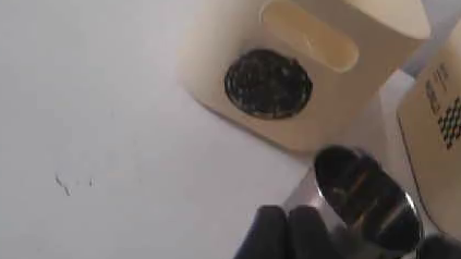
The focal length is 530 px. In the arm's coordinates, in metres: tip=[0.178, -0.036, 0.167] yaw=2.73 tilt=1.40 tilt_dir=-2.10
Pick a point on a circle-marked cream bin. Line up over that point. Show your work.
Circle-marked cream bin: pixel (296, 66)
Going straight down, the gripper lands: below the image
Error right in the image ≈ 0.068 m
Error up in the image ≈ 0.279 m
Image right, in the arm's axes = (cos(yaw), sin(yaw)) = (cos(2.73), sin(2.73)) = (-0.916, 0.400)
Image up, in the arm's axes = (-sin(yaw), cos(yaw)) = (-0.400, -0.916)
Move = error right · image right + error up · image up = 0.068 · (-0.916, 0.400) + 0.279 · (-0.400, -0.916) = (-0.174, -0.228) m
New position = tip + move = (0.178, -0.036) + (-0.174, -0.228) = (0.004, -0.264) m
Distance to move = √((-0.174)² + (-0.228)²) = 0.287 m
Lined up already (within 0.02 m)? 0.287 ≥ 0.02, so no
